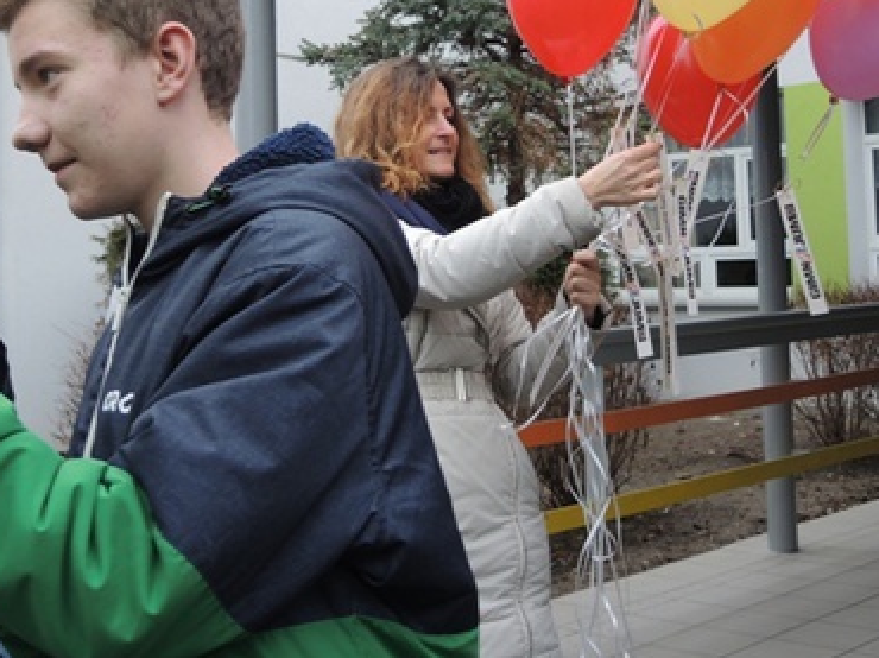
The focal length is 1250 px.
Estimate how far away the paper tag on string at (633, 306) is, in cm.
327.7
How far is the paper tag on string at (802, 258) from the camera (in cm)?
315.8
